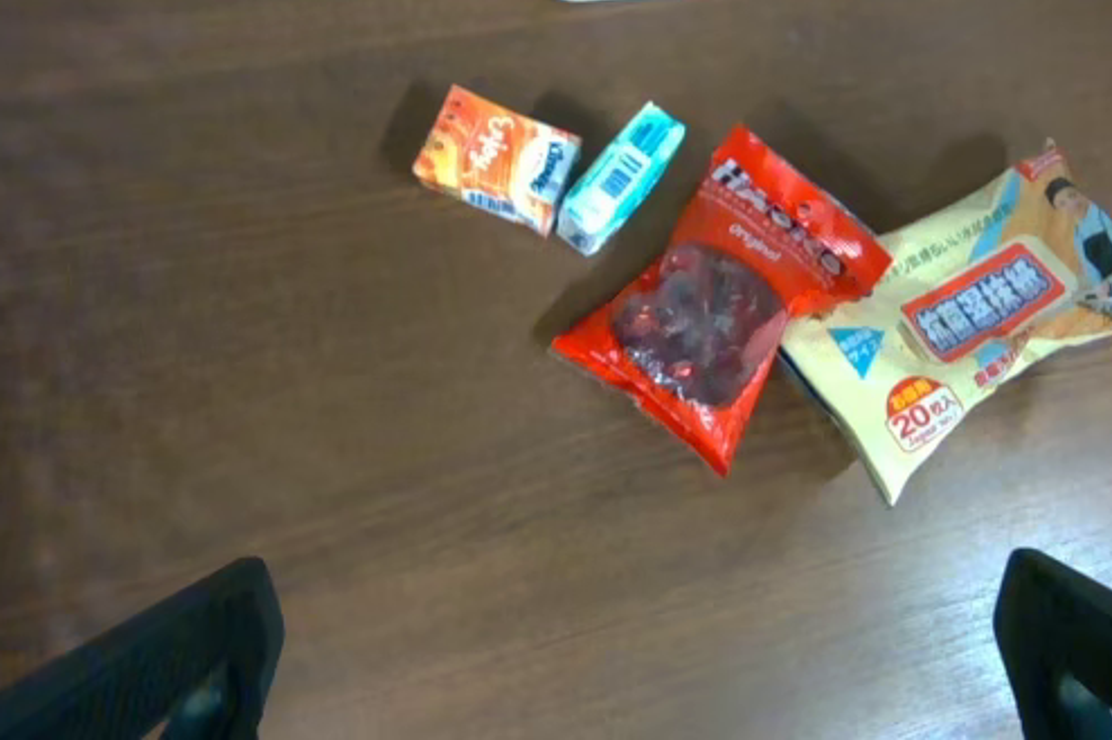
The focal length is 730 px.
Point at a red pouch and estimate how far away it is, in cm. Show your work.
Pixel: (773, 257)
Edges: (640, 406), (813, 187)
Apparent size = sqrt((813 - 640)^2 + (406 - 187)^2) = 279 px
Physical size: about 15.0 cm
Distance = focal length * physical size / apparent size = 730 * 15.0 / 279 = 39.2 cm
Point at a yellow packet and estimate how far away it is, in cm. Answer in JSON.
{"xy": [1018, 280], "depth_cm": 41.1}
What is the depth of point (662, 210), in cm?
42.3
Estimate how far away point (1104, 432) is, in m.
0.455
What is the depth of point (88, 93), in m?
0.377
